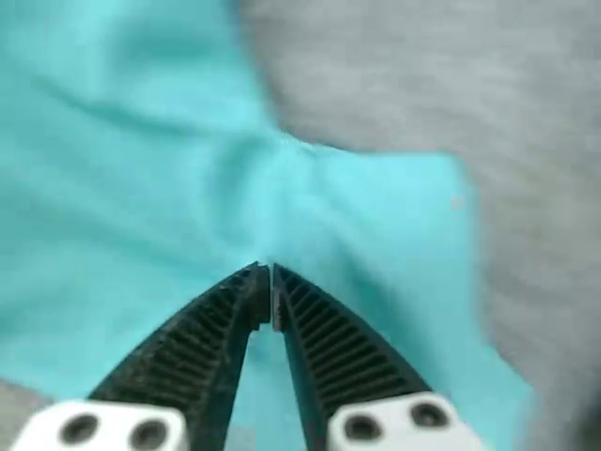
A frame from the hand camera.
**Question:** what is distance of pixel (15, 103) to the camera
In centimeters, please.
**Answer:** 11.2

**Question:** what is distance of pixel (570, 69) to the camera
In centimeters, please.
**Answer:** 10.9

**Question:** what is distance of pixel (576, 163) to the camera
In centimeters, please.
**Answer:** 11.8

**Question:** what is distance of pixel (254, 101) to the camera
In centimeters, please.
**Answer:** 11.3

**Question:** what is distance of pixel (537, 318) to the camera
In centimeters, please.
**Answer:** 13.7

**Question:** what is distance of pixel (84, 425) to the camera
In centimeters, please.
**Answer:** 7.4

